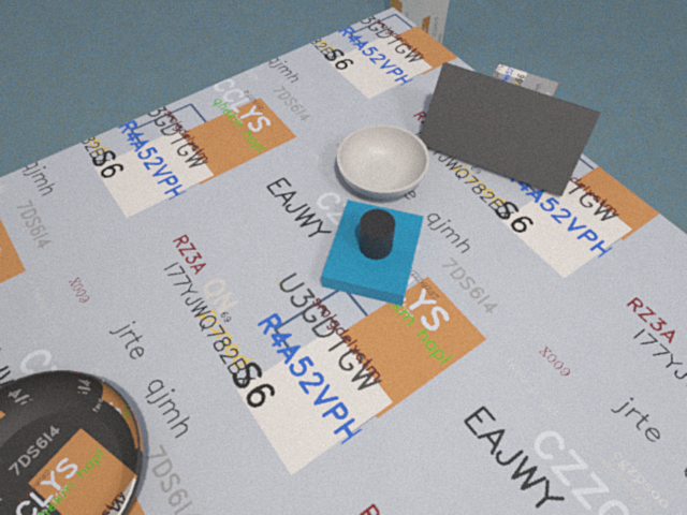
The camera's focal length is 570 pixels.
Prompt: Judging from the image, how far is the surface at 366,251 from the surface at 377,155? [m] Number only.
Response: 0.141

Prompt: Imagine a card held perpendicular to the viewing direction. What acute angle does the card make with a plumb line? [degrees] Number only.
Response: 56

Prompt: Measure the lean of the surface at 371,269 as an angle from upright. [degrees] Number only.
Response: 90

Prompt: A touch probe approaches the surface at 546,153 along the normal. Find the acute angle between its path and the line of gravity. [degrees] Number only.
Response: 60

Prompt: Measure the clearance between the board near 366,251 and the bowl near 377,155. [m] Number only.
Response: 0.009

